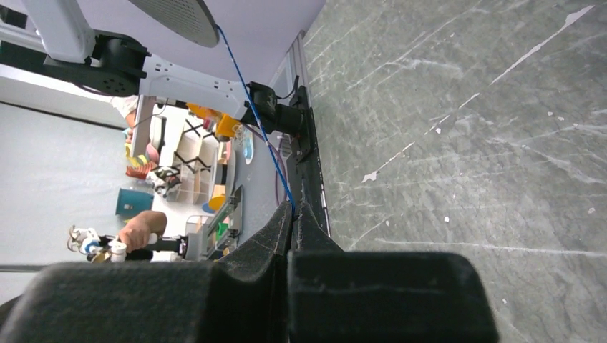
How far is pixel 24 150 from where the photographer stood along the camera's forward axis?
2.720 meters

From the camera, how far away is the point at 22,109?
113.81 inches

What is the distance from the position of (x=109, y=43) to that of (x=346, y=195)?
478 mm

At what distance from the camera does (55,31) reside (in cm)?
44.4

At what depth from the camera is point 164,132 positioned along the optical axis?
3103mm

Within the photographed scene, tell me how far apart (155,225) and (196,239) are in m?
0.159

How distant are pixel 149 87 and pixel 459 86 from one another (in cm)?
50.2

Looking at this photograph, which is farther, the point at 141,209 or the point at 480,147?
the point at 141,209

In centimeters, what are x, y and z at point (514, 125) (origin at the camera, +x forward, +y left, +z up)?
(31.3, -20.9, 4.5)

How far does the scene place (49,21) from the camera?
0.430 meters

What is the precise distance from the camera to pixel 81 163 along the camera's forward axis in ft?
9.525

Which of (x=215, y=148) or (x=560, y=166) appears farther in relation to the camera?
(x=215, y=148)

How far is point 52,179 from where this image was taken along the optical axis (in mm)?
2714

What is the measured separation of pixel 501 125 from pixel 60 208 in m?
3.298

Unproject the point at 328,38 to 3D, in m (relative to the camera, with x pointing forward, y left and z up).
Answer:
(0.709, -0.045, 0.300)

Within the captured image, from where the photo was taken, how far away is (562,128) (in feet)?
0.902

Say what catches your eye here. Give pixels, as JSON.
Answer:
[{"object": "cable", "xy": [258, 121]}]

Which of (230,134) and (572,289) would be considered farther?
(230,134)
